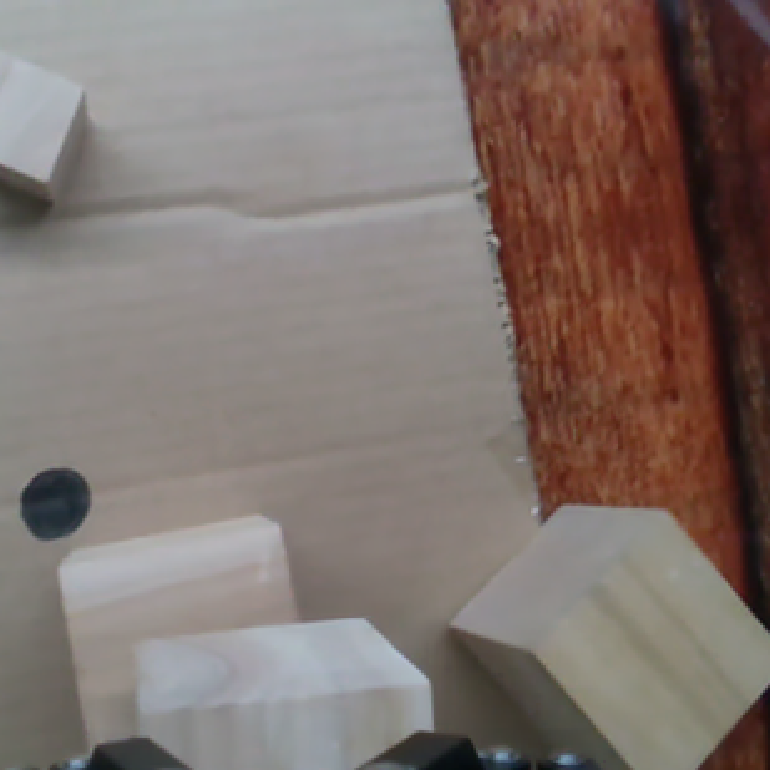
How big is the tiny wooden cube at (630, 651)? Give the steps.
Real span ≈ 7.9 cm
Edges: (527, 548), (719, 740)
Apparent span = √((719 − 527)² + (740 − 548)²) = 272 px
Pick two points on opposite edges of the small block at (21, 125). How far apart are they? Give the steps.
Real span ≈ 3.3 cm
Edges: (0, 180), (43, 71)
Apparent span = √((43 − 0)² + (180 − 71)²) = 117 px
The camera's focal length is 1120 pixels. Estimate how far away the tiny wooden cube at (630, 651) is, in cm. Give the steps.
Depth = focal length × real span ÷ apparent span = 1120 × 7.9 ÷ 272 = 32.5 cm
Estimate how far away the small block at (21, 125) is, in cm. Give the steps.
Depth = focal length × real span ÷ apparent span = 1120 × 3.3 ÷ 117 = 31.6 cm
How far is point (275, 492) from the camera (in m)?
0.363
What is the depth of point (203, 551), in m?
0.300
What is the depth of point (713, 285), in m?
0.391
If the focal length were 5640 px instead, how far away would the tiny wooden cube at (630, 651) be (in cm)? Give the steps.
Depth = focal length × real span ÷ apparent span = 5640 × 7.9 ÷ 272 = 163.8 cm
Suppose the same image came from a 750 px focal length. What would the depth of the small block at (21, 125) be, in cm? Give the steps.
Depth = focal length × real span ÷ apparent span = 750 × 3.3 ÷ 117 = 21.2 cm
